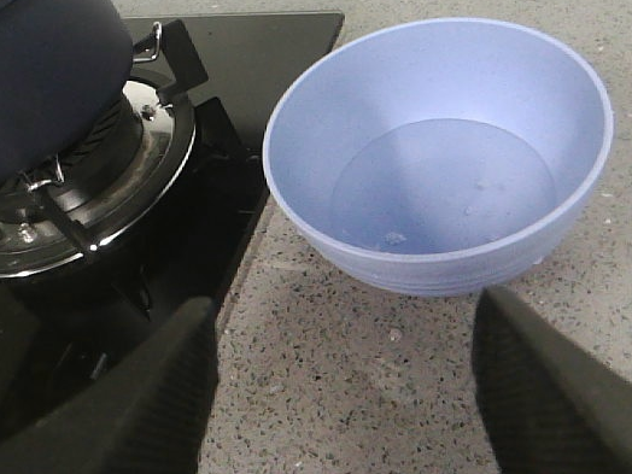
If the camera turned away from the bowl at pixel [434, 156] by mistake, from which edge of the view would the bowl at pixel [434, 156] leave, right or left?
right
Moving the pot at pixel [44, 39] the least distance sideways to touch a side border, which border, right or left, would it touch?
left
